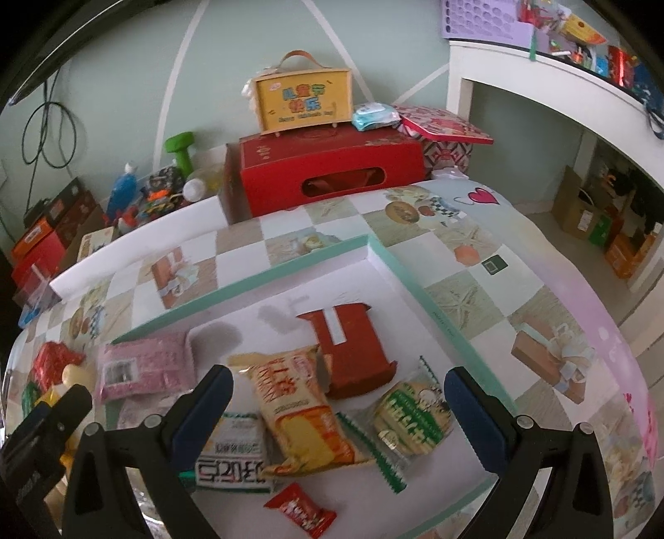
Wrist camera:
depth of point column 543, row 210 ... 108.3 cm
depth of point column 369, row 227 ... 29.7 cm
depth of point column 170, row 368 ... 16.8 cm
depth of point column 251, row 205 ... 37.8 cm
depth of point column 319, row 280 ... 24.9 cm
